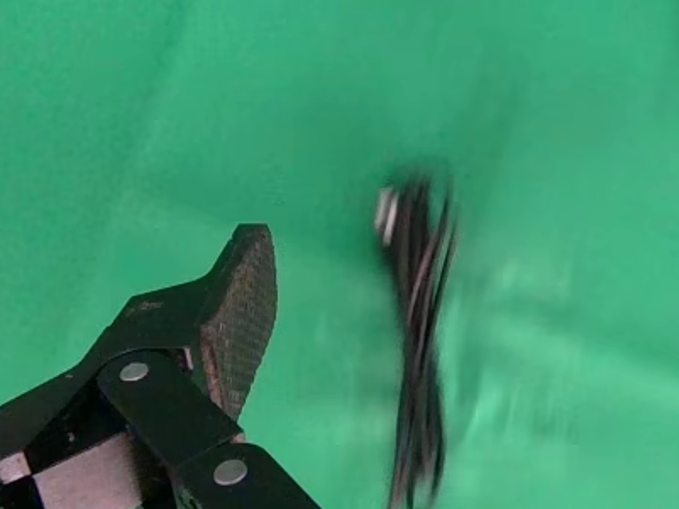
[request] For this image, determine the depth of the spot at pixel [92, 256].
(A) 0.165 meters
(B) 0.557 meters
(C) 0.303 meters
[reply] (C)
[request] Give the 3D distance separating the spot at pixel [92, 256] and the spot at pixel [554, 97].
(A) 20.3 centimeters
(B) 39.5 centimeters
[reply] (A)
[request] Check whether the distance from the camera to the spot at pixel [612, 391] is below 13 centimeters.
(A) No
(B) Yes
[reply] (A)
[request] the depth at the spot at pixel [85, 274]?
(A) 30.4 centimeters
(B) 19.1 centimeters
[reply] (A)
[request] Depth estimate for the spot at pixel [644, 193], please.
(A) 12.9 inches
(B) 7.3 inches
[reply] (A)
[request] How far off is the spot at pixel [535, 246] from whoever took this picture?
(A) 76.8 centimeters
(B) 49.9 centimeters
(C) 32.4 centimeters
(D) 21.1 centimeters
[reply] (C)
